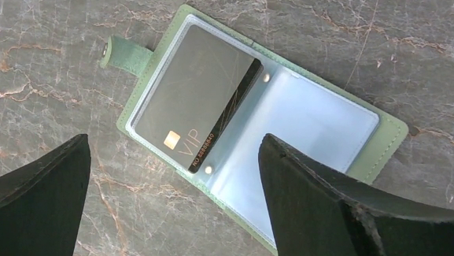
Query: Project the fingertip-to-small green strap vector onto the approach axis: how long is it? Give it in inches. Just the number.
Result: 3.6
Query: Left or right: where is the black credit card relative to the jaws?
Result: right
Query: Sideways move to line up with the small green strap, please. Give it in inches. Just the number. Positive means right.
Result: -1.3
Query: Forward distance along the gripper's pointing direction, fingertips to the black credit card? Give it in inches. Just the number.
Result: 2.8
